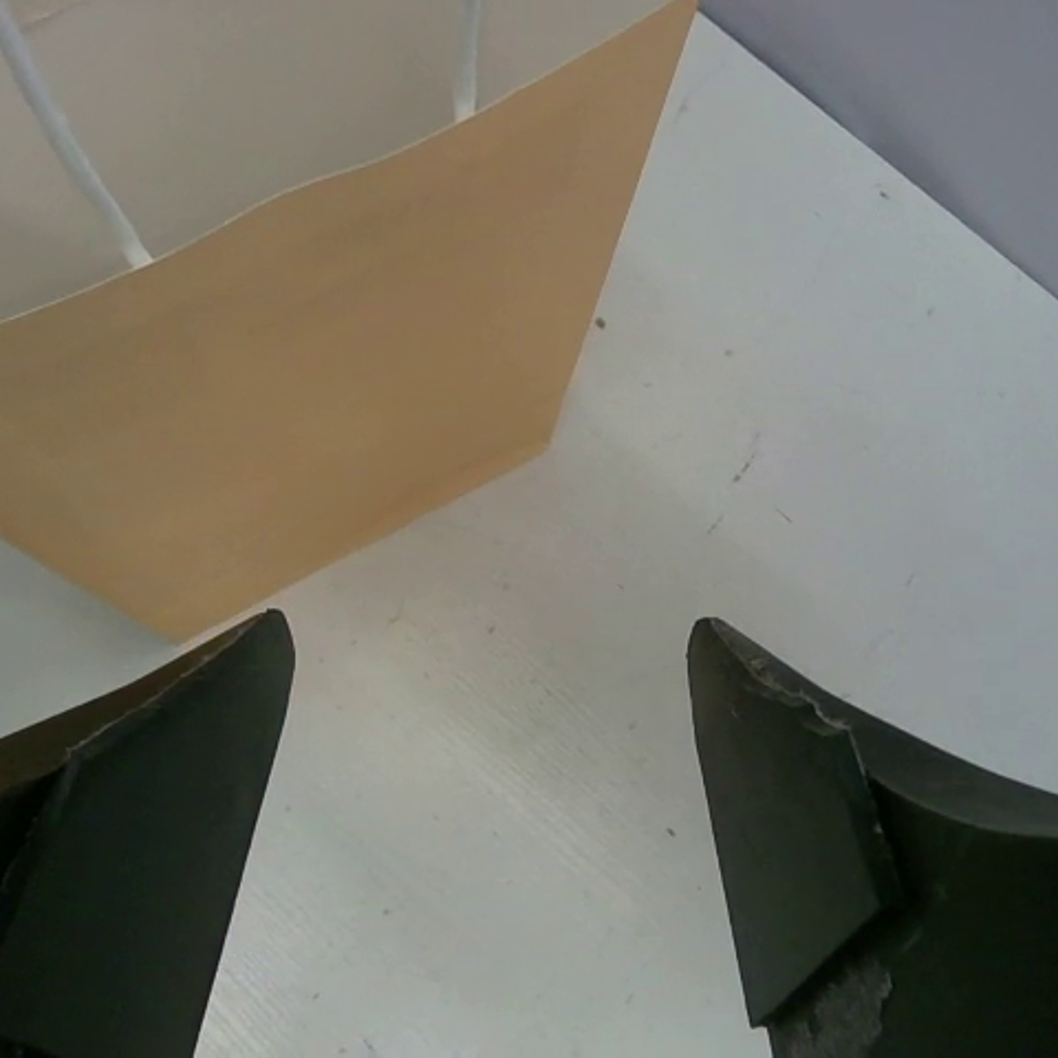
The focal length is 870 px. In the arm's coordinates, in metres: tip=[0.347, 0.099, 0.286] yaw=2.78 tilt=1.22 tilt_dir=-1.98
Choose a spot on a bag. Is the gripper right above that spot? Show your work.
Bag: at (263, 375)
Going straight down, the gripper lands at: (433, 763)
Gap right in the picture ≈ -0.055 m
Gap up in the picture ≈ 0.082 m
Picture right, in the arm's axes = (cos(yaw), sin(yaw)) = (cos(2.78), sin(2.78)) = (-0.935, 0.354)
Picture up, in the arm's axes = (-sin(yaw), cos(yaw)) = (-0.354, -0.935)
Move = gap right · picture right + gap up · picture up = -0.055 · (-0.935, 0.354) + 0.082 · (-0.354, -0.935) = (0.022, -0.096) m
Target = tip + move = (0.347, 0.099) + (0.022, -0.096) = (0.369, 0.003) m
Length of the move = √(0.022² + (-0.096)²) = 0.098 m
Lined up (within 0.02 m)? 0.098 ≥ 0.02, so no
